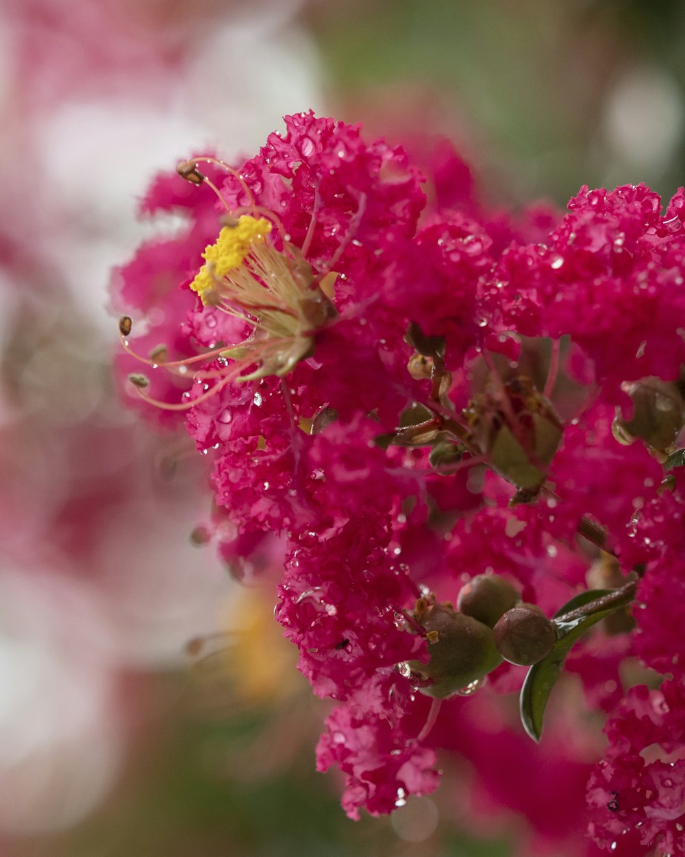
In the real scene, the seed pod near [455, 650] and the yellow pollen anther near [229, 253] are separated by 4.4 cm, point to point.
